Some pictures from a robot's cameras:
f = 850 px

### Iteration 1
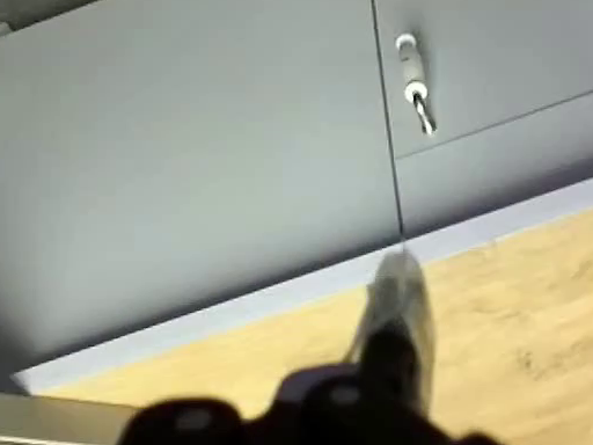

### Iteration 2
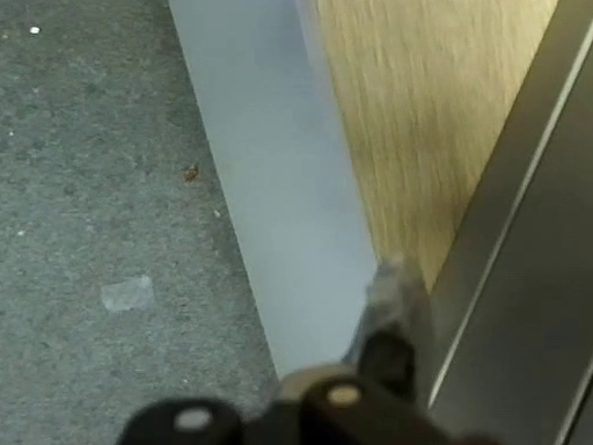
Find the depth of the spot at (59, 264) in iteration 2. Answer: 123.7cm
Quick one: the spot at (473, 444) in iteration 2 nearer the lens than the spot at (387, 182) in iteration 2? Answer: yes
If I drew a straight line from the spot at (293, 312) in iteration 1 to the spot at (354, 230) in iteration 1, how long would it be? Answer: 8.5cm
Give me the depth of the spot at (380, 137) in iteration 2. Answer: 39.4cm
